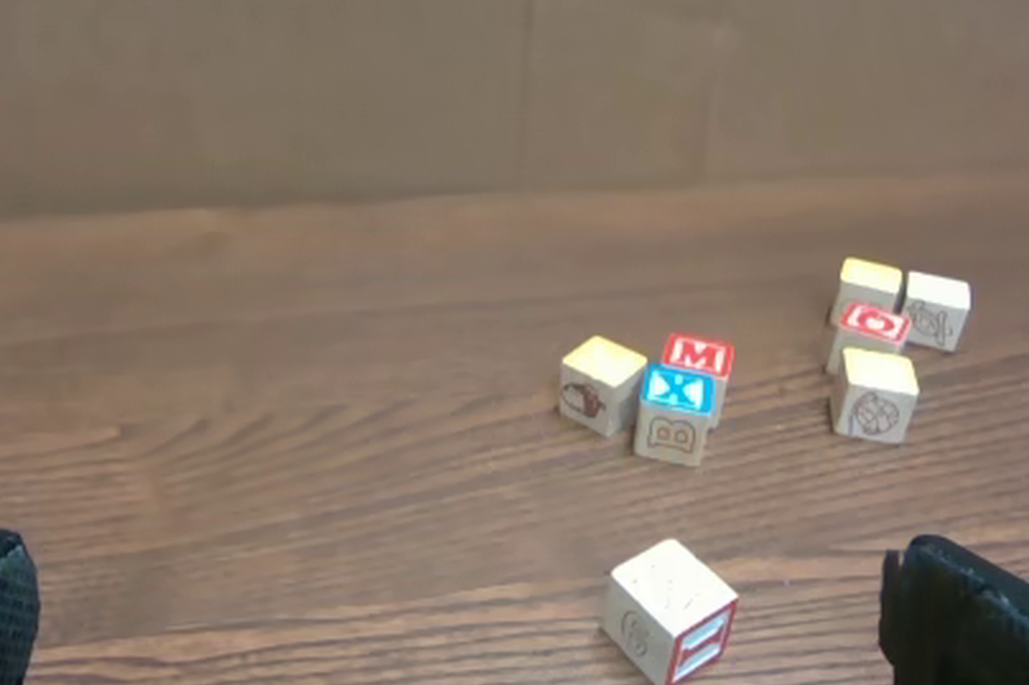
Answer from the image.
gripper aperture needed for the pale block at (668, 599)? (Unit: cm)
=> 4.6
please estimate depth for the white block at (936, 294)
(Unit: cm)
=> 44.5
